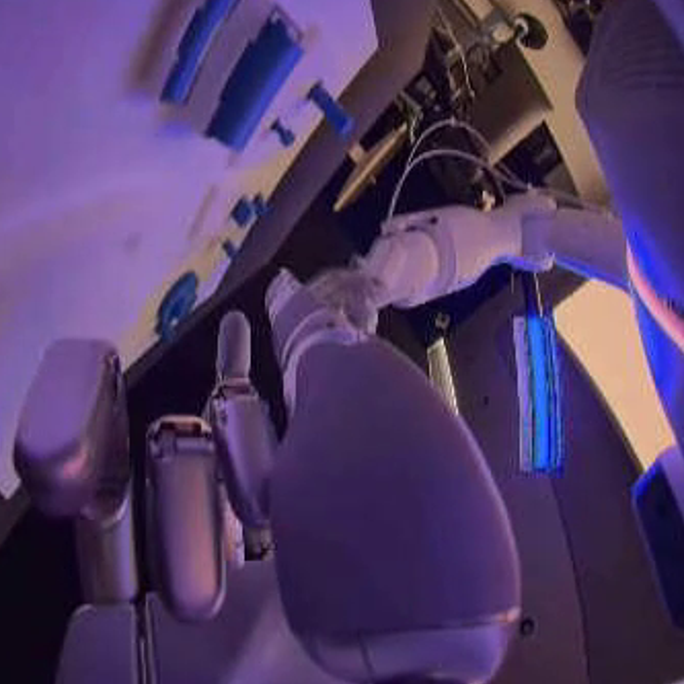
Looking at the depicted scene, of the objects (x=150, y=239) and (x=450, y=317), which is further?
(x=450, y=317)

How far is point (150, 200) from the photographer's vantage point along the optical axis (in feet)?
0.453

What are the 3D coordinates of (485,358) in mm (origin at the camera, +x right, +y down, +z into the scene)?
(1415, 90, 2572)

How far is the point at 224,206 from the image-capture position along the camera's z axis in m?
0.248

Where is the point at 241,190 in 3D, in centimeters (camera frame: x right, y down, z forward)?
(-9.6, -12.6, 25.5)

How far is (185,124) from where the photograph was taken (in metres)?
0.123

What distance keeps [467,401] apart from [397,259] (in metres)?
2.430

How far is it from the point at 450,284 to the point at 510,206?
7.79 inches

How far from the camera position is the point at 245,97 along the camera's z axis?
0.116 metres

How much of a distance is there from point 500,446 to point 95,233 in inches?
93.77

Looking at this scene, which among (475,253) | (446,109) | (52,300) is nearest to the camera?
(52,300)

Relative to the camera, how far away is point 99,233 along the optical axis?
10.9 centimetres

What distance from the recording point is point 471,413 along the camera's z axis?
236.8 cm

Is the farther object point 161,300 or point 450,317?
point 450,317

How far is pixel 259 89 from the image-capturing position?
117 mm

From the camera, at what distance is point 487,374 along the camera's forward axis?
8.027 ft

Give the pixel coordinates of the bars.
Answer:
[253, 77]

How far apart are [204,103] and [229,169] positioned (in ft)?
0.332
